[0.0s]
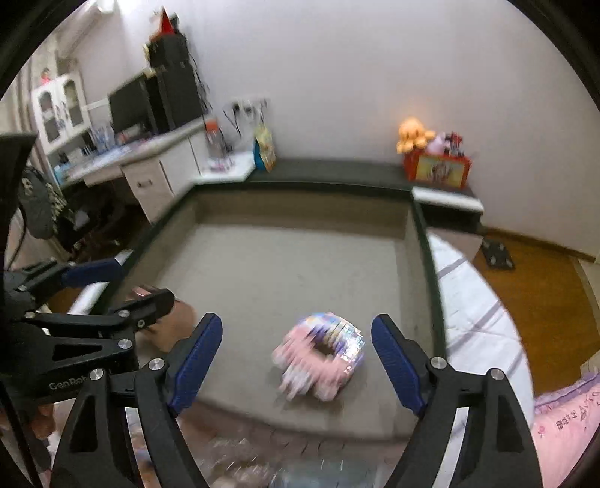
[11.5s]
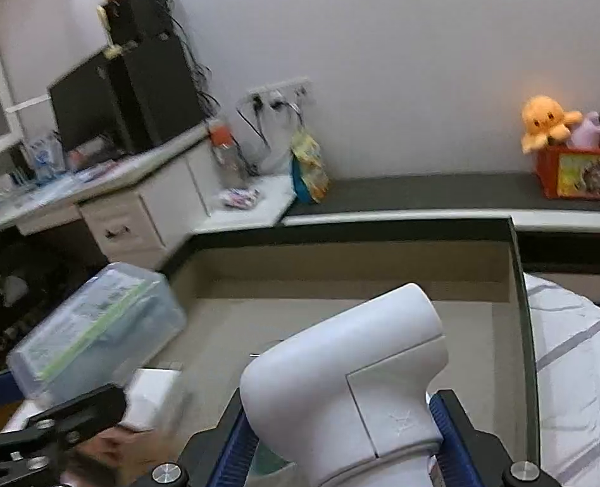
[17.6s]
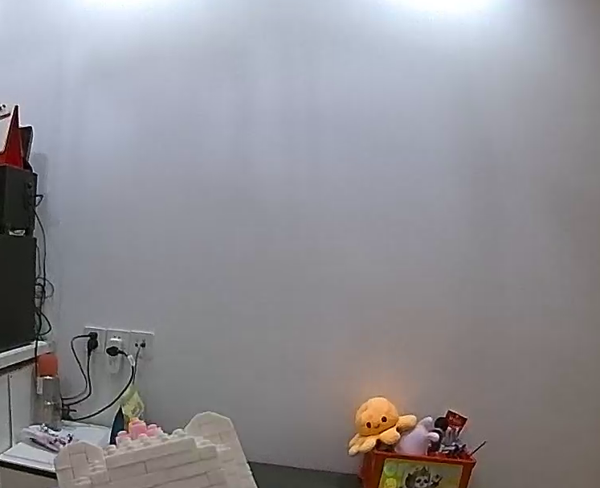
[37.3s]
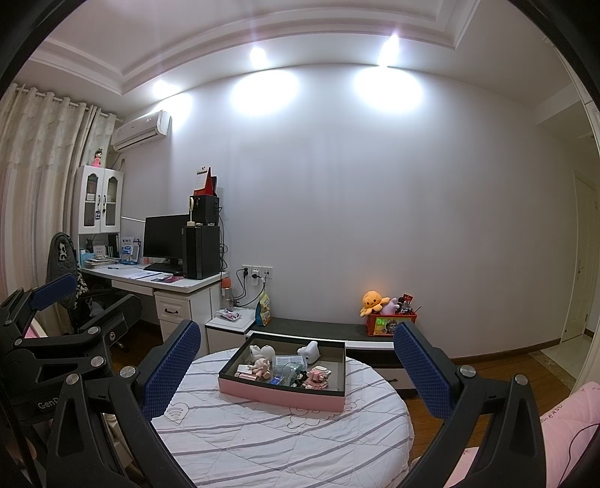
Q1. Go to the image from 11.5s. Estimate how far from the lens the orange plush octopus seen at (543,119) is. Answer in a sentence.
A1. The orange plush octopus seen at (543,119) appears at a camera distance of 35.0in.

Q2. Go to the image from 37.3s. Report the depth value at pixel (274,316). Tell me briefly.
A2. The depth at pixel (274,316) is 68.8in.

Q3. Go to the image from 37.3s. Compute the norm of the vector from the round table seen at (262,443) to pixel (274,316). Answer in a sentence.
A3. The straight-line distance between the round table seen at (262,443) and pixel (274,316) is 57.0in.

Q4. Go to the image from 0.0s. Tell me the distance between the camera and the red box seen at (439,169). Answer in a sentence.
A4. The depth at the red box seen at (439,169) is 34.7in.

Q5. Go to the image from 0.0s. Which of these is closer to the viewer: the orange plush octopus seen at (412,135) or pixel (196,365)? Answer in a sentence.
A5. For the orange plush octopus seen at (412,135) versus pixel (196,365), closer to the camera is pixel (196,365).

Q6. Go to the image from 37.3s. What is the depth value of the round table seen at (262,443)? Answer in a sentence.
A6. The z-distance from the camera to the round table seen at (262,443) is 12.1in.

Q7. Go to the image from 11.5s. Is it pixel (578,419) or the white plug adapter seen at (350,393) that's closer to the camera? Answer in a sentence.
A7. Checking pixel (578,419) against the white plug adapter seen at (350,393), the one with less depth is the white plug adapter seen at (350,393).

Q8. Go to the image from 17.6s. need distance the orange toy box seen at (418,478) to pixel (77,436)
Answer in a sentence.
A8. The straight-line distance between the orange toy box seen at (418,478) and pixel (77,436) is 41.8in.

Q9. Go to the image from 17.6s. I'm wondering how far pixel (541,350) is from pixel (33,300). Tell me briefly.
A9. Measured in 3D, the distance from pixel (33,300) to pixel (541,350) is 67.3in.

